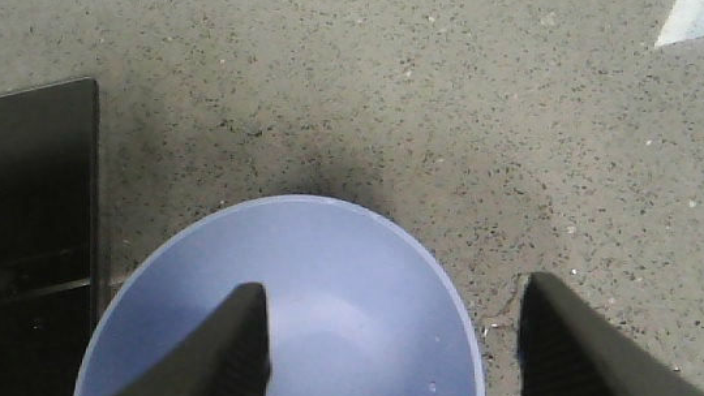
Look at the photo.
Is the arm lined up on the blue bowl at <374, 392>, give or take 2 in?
no
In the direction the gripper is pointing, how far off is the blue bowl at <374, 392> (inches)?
5.4 in in the pointing direction.
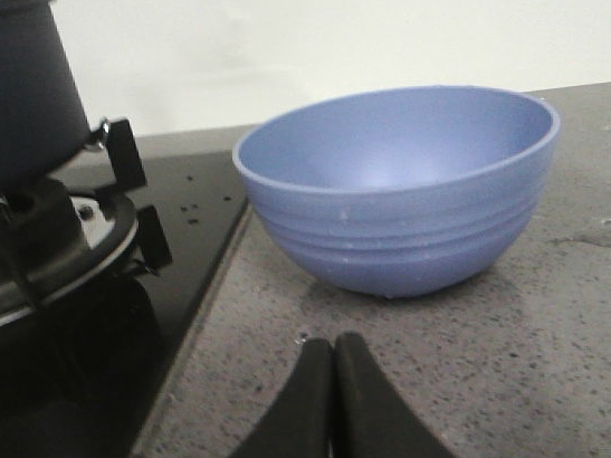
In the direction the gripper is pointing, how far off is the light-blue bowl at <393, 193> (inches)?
3.4 in in the pointing direction.
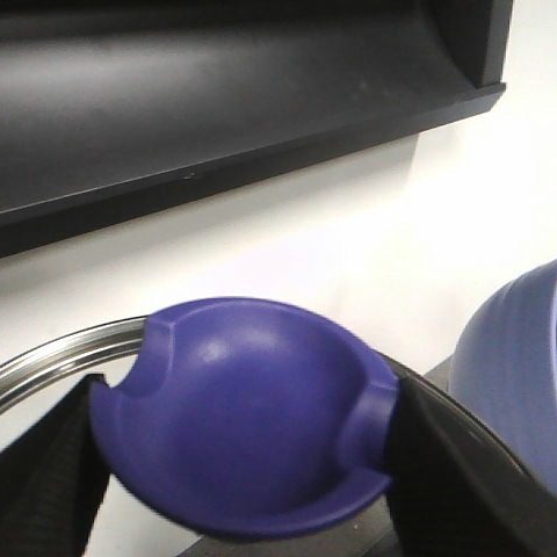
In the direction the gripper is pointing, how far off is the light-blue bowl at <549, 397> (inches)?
3.1 in in the pointing direction.
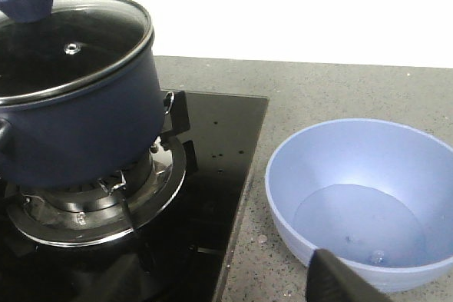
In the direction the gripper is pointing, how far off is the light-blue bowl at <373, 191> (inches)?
8.4 in in the pointing direction.
